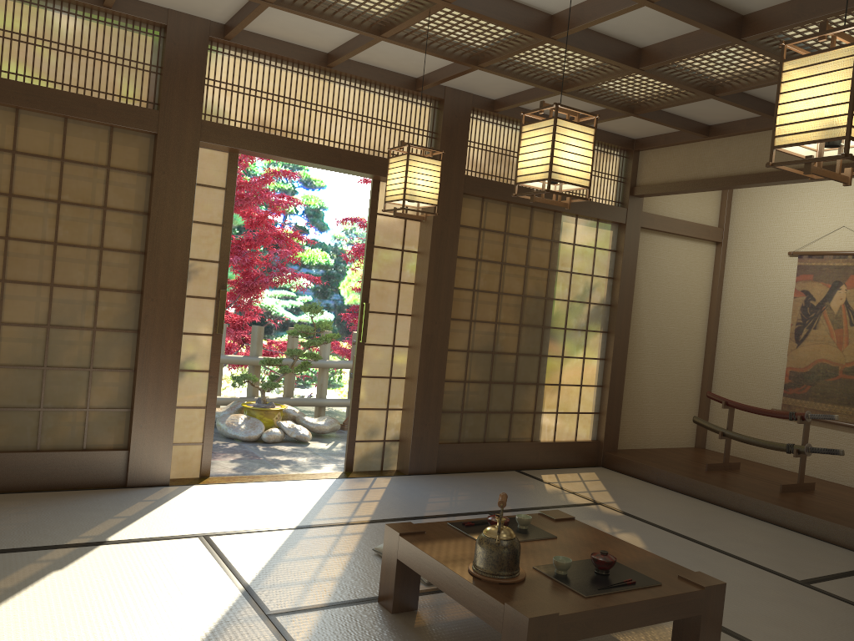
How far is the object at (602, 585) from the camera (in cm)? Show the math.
Endpoints: (534, 567), (660, 585)
Physical size ≈ 49.8 cm
Size in the image = sqrt((660 - 534)^2 + (585 - 567)^2) = 127 px
Focal length ≈ 740 px
Depth = focal length * physical size / size in the image = 740 * 49.8 / 127 = 290.2 cm
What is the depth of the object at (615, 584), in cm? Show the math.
Endpoints: (598, 589), (635, 583)
Physical size ≈ 14.2 cm
Size in the image = sqrt((635 - 598)^2 + (589 - 583)^2) = 37 px
Depth = focal length * physical size / size in the image = 740 * 14.2 / 37 = 284.0 cm
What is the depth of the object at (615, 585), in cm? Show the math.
Endpoints: (598, 589), (636, 582)
Physical size ≈ 14.2 cm
Size in the image = sqrt((636 - 598)^2 + (589 - 582)^2) = 39 px
Depth = focal length * physical size / size in the image = 740 * 14.2 / 39 = 269.4 cm
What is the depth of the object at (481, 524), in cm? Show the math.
Endpoints: (448, 522), (555, 538)
Physical size ≈ 49.1 cm
Size in the image = sqrt((555 - 448)^2 + (538 - 522)^2) = 108 px
Depth = focal length * physical size / size in the image = 740 * 49.1 / 108 = 336.4 cm
